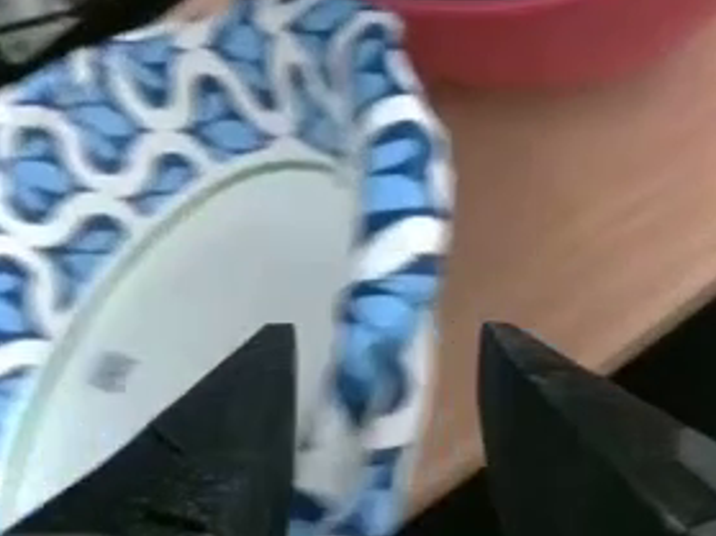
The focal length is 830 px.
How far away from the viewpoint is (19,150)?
0.824ft

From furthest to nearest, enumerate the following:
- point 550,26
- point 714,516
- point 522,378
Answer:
1. point 550,26
2. point 522,378
3. point 714,516

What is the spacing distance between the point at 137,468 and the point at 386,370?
0.080 metres

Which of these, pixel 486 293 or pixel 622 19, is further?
pixel 486 293

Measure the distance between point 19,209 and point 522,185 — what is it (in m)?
0.150

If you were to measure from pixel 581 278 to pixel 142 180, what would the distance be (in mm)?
128

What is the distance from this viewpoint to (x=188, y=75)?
0.775ft

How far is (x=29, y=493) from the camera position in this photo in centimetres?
22.8

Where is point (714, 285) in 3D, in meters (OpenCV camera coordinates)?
(0.086, 0.004, 0.204)

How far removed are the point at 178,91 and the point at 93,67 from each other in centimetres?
3.1

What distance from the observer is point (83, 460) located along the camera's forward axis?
22.7 centimetres

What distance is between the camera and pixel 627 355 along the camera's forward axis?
0.206 m

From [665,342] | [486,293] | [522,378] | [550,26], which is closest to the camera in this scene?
[522,378]

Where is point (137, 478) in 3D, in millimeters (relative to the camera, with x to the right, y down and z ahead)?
(-17, 16, 66)

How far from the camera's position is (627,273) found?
0.683 feet

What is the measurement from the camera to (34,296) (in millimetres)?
247

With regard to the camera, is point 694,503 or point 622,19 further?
point 622,19

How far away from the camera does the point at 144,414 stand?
0.224m

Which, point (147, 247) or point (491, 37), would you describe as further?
point (147, 247)

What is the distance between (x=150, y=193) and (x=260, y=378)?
170 mm

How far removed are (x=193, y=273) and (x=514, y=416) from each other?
0.508ft

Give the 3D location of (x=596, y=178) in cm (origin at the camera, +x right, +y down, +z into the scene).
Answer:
(6.2, -2.4, 22.1)

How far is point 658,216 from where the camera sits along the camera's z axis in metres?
0.212
